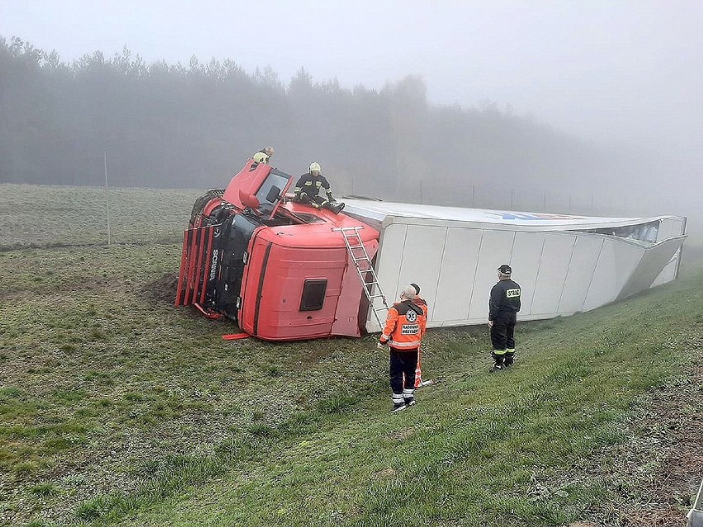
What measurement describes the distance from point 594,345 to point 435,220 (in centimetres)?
329

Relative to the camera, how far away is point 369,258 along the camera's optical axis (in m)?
8.43

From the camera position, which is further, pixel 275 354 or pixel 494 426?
pixel 275 354

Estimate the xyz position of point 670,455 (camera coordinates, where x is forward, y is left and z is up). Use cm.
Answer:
(338, -205, -124)

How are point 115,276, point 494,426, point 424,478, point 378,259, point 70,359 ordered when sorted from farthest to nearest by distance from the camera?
point 115,276, point 378,259, point 70,359, point 494,426, point 424,478

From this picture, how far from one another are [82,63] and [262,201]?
43.8m

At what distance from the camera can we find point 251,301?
8086mm

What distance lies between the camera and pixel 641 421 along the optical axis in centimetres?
391

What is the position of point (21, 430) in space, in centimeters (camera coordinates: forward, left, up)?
(515, 323, -164)

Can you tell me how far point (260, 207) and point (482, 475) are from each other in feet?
21.6

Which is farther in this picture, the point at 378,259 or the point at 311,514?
the point at 378,259

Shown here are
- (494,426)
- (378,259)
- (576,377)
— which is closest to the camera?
(494,426)

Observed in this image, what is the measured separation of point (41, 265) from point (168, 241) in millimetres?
4783

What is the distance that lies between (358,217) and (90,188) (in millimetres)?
20250

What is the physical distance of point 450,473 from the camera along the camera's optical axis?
147 inches

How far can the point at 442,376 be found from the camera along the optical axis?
7785mm

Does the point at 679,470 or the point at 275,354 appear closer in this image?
the point at 679,470

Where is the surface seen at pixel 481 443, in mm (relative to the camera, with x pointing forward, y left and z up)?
(4129, -1020, -1412)

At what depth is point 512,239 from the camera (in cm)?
1031

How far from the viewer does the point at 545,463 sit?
11.7 ft

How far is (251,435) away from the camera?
18.8 ft

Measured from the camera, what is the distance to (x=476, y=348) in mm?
9469

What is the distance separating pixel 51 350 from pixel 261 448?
354cm
